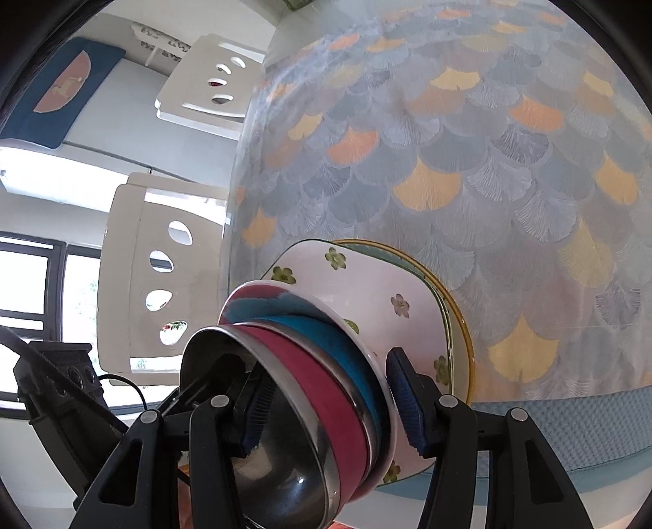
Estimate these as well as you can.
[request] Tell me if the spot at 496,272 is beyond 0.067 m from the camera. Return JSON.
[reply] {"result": true}
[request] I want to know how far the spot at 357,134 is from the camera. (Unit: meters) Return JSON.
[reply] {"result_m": 0.224}
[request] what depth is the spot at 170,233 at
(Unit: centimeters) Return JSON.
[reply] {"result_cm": 36.5}
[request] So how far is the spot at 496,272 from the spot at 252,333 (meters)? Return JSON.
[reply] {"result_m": 0.162}
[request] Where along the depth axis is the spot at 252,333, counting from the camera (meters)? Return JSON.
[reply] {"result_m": 0.099}
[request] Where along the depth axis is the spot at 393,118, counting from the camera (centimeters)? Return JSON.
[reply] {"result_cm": 20.2}
